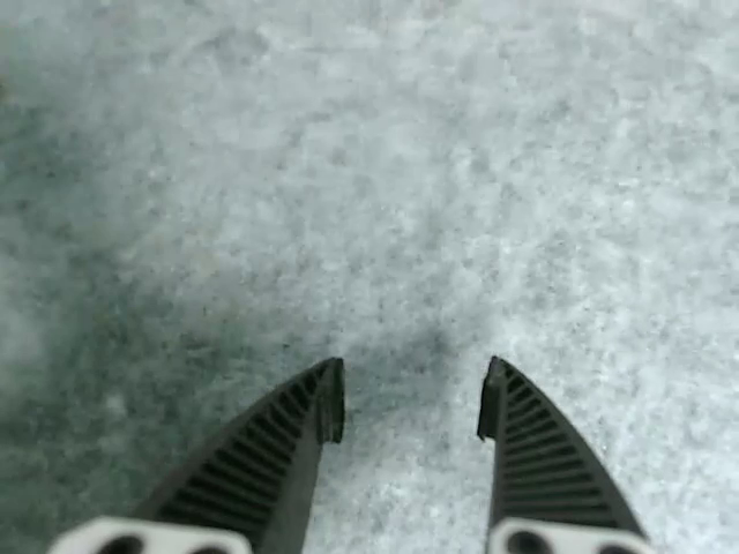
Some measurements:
i need the depth for pixel [490, 391]
In millimeters, please. Roughly is fine.
Answer:
113 mm
i need the depth for pixel [285, 121]
In millimeters, please. Roughly is fine.
Answer:
143 mm
i need the depth for pixel [447, 305]
In millimeters, please. Roughly is fine.
Answer:
139 mm
